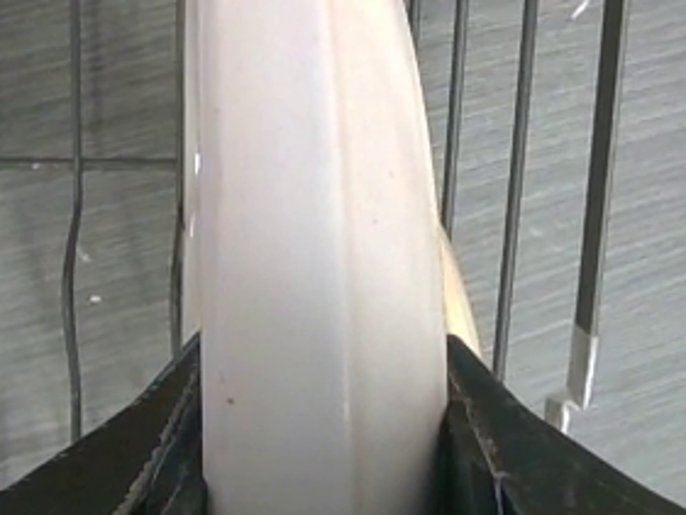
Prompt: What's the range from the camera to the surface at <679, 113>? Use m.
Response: Close to 0.35 meters.

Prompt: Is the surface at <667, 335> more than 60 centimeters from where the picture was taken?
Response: No.

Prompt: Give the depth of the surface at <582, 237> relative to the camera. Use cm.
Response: Looks like 35 centimeters.

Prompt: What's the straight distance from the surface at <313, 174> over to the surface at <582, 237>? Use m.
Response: 0.26 meters

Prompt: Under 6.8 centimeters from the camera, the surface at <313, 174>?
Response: No.

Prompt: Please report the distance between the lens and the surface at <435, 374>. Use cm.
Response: Somewhere near 11 centimeters.

